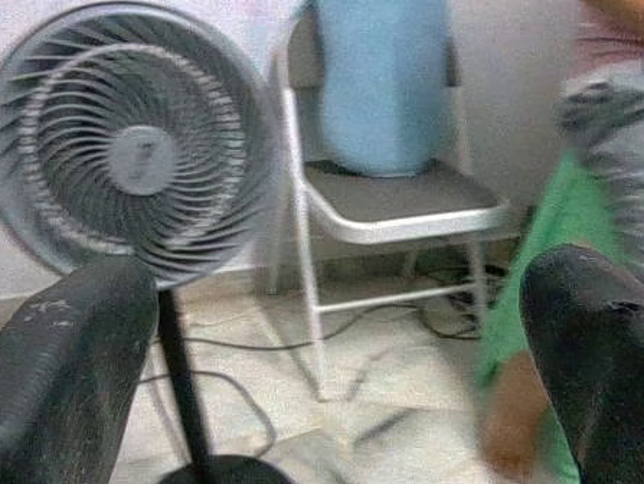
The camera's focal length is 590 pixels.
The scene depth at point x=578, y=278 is 9 centimetres.
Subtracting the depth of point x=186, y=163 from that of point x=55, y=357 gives -47 centimetres.
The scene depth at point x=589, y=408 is 8 centimetres.
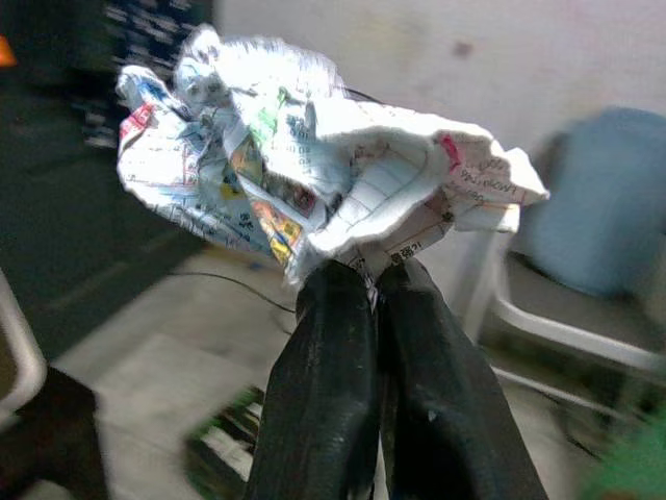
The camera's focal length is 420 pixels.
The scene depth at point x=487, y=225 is 8 centimetres.
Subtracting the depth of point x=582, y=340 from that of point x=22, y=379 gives -47 centimetres.
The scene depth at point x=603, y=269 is 98 centimetres.
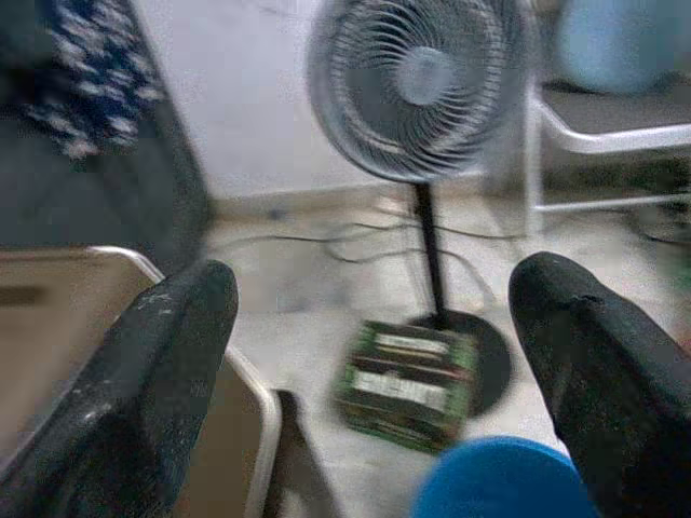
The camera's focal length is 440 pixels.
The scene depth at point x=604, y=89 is 100 centimetres.
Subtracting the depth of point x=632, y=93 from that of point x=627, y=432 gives -93 centimetres.
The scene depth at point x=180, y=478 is 7 centimetres.
